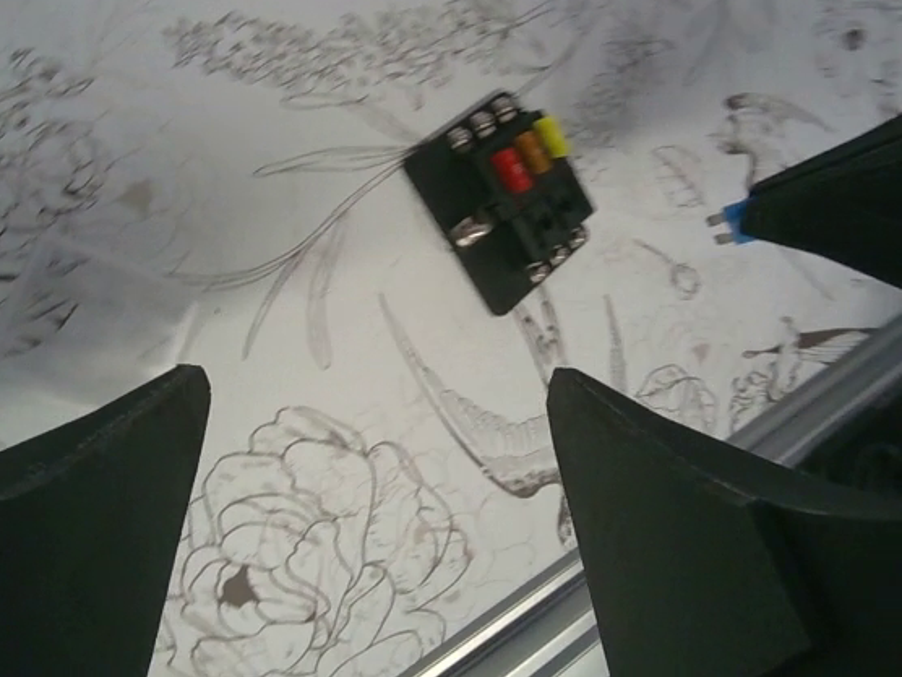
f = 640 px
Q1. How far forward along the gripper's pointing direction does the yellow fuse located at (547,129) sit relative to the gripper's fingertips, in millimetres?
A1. 158

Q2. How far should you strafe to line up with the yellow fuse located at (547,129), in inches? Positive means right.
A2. +3.1

